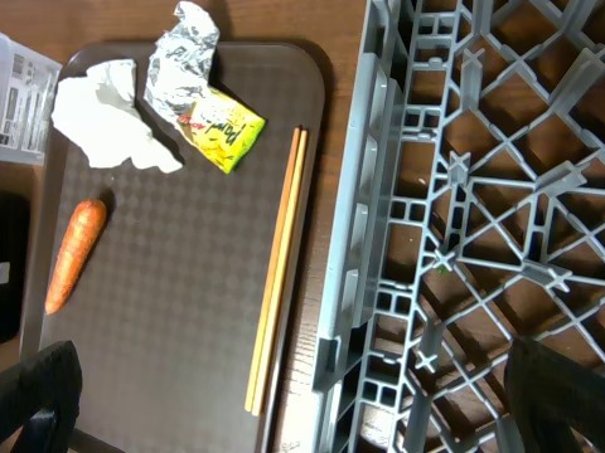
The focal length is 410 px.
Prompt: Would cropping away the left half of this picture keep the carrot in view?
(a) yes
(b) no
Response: (b)

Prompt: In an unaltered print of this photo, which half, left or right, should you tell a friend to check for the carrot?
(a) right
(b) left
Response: (b)

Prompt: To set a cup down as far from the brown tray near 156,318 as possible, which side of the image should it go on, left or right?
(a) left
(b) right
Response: (b)

